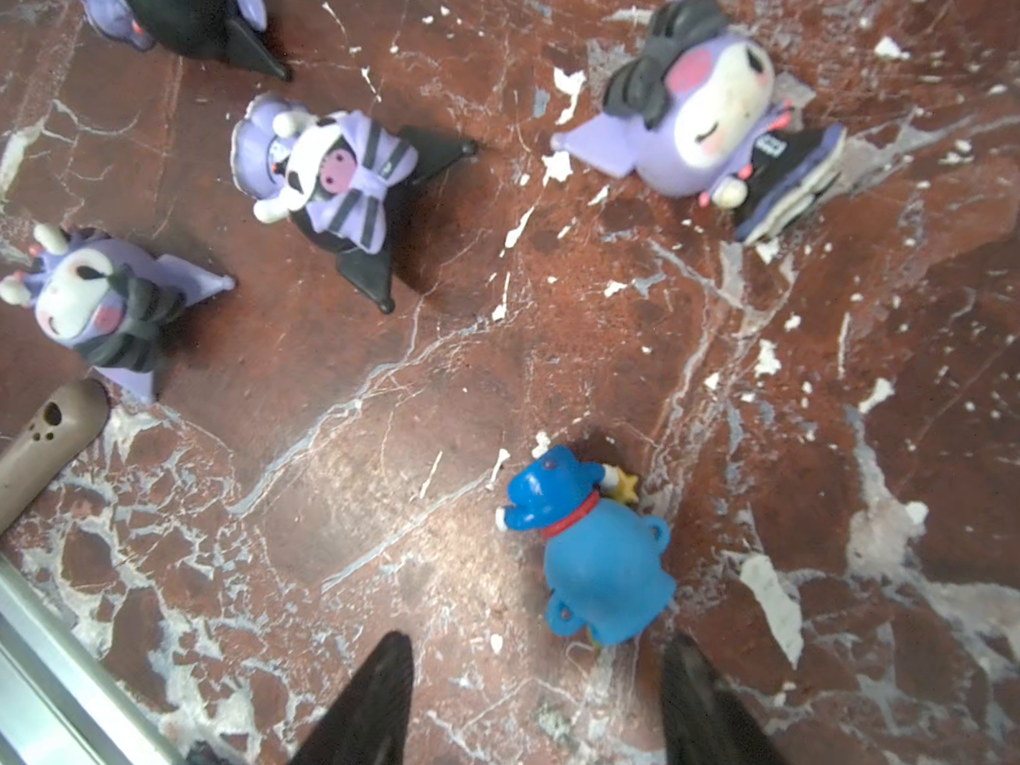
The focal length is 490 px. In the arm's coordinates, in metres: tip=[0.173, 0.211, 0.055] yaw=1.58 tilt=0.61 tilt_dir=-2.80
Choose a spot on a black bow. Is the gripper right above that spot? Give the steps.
Black bow: pixel (688, 20)
Spot straight below the gripper: (549, 604)
Error right in the picture ≈ 0.036 m
Error up in the picture ≈ 0.129 m
Picture right, in the arm's axes = (cos(yaw), sin(yaw)) = (cos(1.58), sin(1.58)) = (-0.009, 1.000)
Picture up, in the arm's axes = (-sin(yaw), cos(yaw)) = (-1.000, -0.009)
Move = error right × picture right + error up × picture up = 0.036 × (-0.009, 1.000) + 0.129 × (-1.000, -0.009) = (-0.129, 0.035) m
New position = tip + move = (0.173, 0.211) + (-0.129, 0.035) = (0.044, 0.246) m
Distance to move = √((-0.129)² + 0.035²) = 0.134 m
Lined up (within 0.02 m)? 0.134 ≥ 0.02, so no
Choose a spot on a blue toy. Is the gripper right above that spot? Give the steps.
Blue toy: pixel (612, 588)
Spot straight below the gripper: (549, 604)
Error right in the picture ≈ 0.016 m
Error up in the picture ≈ 0.007 m
Picture right, in the arm's axes = (cos(yaw), sin(yaw)) = (cos(1.58), sin(1.58)) = (-0.009, 1.000)
Picture up, in the arm's axes = (-sin(yaw), cos(yaw)) = (-1.000, -0.009)
Move = error right × picture right + error up × picture up = 0.016 × (-0.009, 1.000) + 0.007 × (-1.000, -0.009) = (-0.007, 0.016) m
New position = tip + move = (0.173, 0.211) + (-0.007, 0.016) = (0.166, 0.227) m
Distance to move = √((-0.007)² + 0.016²) = 0.017 m
Lined up (within 0.02 m)? 0.017 < 0.02, so yes
